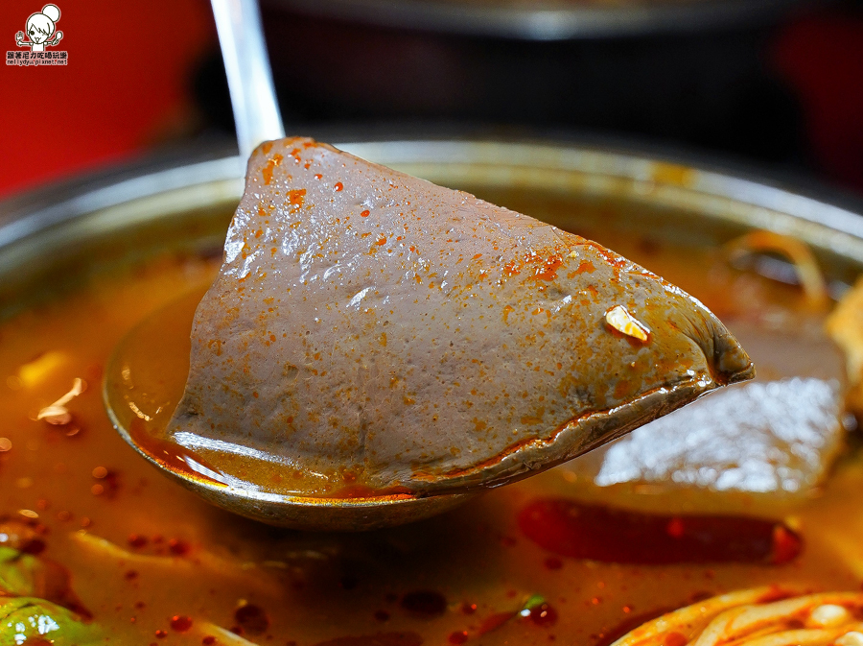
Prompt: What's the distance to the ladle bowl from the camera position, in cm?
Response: Around 21.5 centimeters.

